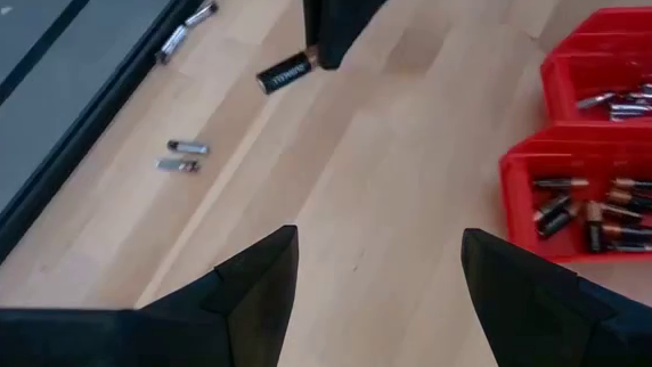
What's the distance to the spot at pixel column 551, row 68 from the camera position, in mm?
Roughly 346 millimetres.

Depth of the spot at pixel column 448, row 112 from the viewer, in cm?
I'd estimate 38.6 centimetres.

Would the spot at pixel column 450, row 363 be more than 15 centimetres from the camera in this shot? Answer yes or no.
Yes.

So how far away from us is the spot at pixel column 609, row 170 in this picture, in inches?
Estimated at 12.9 inches.

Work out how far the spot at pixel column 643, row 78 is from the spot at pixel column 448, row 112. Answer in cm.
~19.4 centimetres

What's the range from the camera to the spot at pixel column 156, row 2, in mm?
Roughly 1553 millimetres from the viewpoint.

